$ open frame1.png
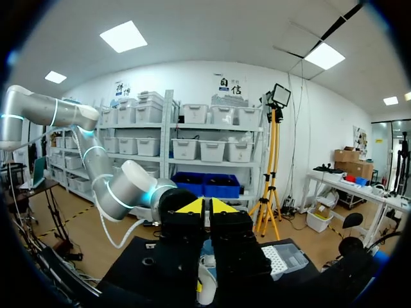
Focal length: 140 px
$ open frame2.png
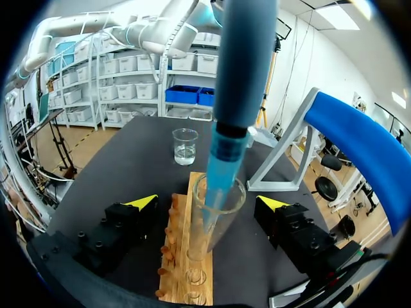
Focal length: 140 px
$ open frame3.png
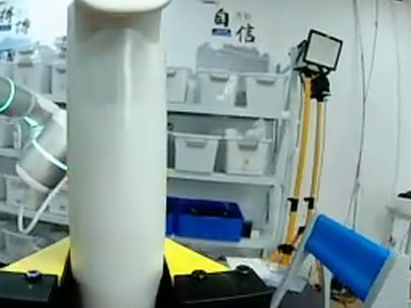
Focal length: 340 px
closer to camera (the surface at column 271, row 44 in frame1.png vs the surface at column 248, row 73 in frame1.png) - the surface at column 271, row 44 in frame1.png
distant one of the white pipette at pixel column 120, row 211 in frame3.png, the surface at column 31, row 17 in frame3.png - the surface at column 31, row 17 in frame3.png
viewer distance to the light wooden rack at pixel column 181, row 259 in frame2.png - 0.1 meters
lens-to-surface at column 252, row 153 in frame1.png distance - 1.9 meters
